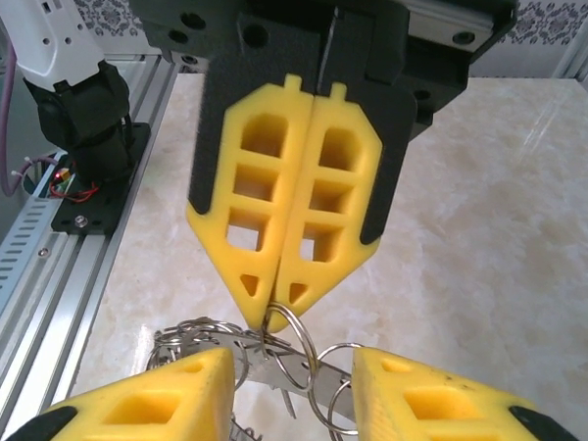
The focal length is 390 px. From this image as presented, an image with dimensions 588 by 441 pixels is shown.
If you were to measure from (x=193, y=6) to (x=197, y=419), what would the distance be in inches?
3.75

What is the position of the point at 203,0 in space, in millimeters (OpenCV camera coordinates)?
(-23, -55, 95)

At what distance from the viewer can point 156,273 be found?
402 millimetres

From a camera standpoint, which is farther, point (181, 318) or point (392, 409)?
point (181, 318)

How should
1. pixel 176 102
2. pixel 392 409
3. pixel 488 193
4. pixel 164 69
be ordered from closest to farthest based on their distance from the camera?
1. pixel 392 409
2. pixel 488 193
3. pixel 176 102
4. pixel 164 69

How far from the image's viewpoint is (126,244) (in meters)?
0.42

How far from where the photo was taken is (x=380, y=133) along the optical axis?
0.320ft

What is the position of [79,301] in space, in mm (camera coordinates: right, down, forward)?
(-214, 81, 381)

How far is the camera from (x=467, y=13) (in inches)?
4.05

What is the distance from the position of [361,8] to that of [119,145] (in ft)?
1.42

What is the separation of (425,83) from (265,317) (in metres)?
0.09

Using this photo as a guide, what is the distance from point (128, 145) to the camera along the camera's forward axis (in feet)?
1.67

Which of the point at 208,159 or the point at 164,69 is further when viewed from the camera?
the point at 164,69

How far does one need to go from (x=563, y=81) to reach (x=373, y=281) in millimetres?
575

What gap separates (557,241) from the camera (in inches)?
17.51

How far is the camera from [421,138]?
1.846 ft

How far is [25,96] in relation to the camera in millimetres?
607

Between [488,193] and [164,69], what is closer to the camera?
[488,193]

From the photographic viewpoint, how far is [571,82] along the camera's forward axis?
68.0cm

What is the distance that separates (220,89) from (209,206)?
2.8cm

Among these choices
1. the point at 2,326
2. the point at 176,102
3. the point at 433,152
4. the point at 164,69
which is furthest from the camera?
the point at 164,69

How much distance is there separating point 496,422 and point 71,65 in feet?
1.40

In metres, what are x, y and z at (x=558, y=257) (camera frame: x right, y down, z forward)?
(0.297, 0.041, 0.430)
